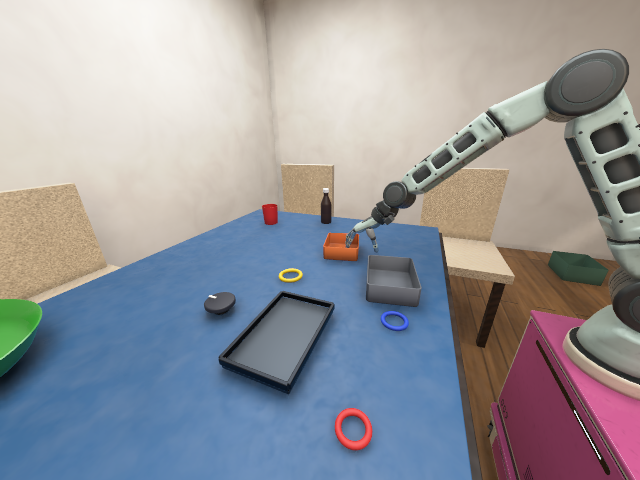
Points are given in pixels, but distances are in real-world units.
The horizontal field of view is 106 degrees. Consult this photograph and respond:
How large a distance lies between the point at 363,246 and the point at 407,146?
2198 mm

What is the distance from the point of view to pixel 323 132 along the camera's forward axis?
2.978 metres

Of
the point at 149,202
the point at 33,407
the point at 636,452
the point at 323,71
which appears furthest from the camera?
the point at 323,71

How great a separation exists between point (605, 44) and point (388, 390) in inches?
125.17

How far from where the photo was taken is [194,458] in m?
0.320

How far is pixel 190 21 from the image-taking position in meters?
1.957

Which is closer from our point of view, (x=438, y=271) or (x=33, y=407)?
(x=33, y=407)

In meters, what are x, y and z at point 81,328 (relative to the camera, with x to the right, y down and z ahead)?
(-0.540, 0.201, 0.548)

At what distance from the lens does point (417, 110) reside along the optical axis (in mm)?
2534

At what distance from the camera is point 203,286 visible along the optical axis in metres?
0.699

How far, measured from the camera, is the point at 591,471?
18.74 inches

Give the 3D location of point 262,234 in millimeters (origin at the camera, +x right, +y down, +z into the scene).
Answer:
(-257, -25, 1080)

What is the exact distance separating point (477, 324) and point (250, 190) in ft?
8.477

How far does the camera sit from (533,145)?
2290mm

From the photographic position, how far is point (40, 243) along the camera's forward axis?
3.593ft

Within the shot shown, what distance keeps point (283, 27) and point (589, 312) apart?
12.598ft

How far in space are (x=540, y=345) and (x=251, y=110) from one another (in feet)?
10.097

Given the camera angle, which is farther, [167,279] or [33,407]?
[167,279]

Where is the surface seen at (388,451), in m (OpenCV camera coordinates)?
(0.092, 0.283, 0.324)

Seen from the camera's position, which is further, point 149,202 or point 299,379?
point 149,202

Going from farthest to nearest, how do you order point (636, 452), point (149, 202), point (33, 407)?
1. point (149, 202)
2. point (636, 452)
3. point (33, 407)

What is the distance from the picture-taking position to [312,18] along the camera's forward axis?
259.0cm

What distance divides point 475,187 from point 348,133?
1.772 m
